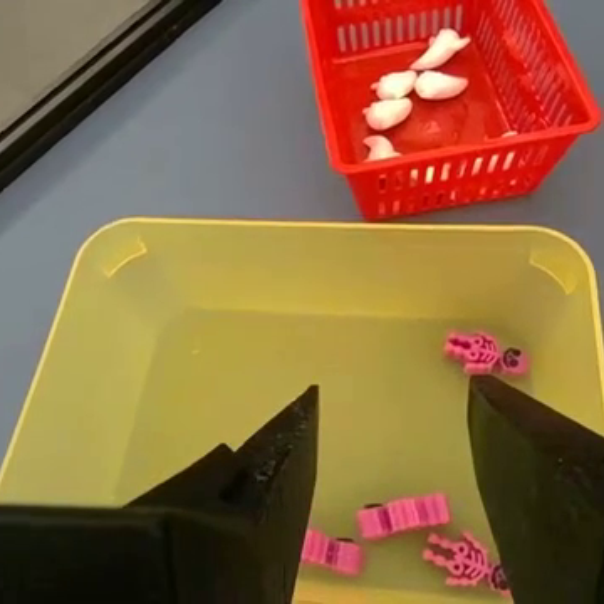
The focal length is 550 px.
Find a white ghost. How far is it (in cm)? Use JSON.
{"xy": [386, 111], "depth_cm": 29.0}
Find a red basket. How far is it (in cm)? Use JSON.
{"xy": [468, 161], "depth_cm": 23.1}
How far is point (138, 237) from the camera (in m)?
0.215
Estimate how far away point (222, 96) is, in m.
0.329
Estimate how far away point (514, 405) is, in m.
0.087
